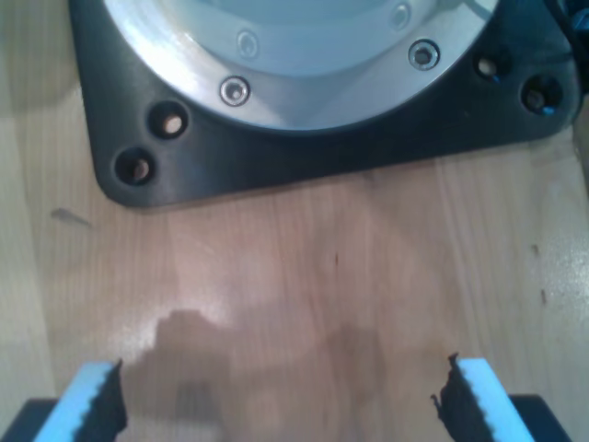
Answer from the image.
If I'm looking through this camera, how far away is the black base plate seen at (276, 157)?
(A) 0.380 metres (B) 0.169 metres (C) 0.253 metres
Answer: (B)
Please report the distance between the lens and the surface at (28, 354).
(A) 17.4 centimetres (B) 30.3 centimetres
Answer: (A)
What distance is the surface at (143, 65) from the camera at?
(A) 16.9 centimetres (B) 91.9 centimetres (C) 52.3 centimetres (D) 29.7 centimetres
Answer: (A)
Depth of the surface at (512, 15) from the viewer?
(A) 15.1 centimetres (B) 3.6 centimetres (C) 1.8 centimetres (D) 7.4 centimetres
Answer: (A)
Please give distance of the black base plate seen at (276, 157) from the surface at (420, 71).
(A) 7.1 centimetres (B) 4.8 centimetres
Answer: (B)
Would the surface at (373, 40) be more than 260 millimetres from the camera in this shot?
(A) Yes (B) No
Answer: (B)
